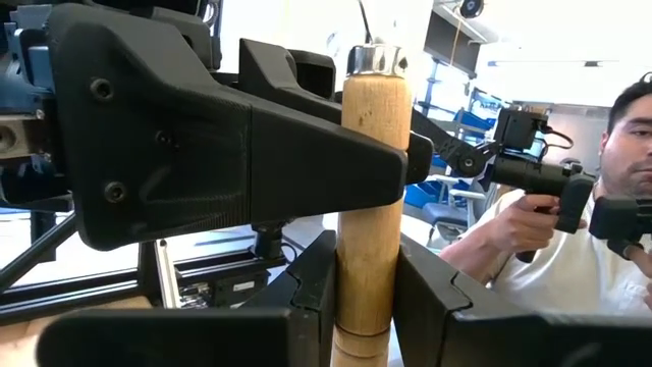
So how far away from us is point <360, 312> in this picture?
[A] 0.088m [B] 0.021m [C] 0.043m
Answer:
[A] 0.088m
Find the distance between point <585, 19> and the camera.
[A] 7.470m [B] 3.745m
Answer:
[B] 3.745m
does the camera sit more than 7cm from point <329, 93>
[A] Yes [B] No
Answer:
[A] Yes
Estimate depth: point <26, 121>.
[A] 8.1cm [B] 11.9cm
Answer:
[A] 8.1cm
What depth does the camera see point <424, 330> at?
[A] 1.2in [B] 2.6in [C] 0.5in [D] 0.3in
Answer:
[B] 2.6in
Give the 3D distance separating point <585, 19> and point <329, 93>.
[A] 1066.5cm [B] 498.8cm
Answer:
[B] 498.8cm
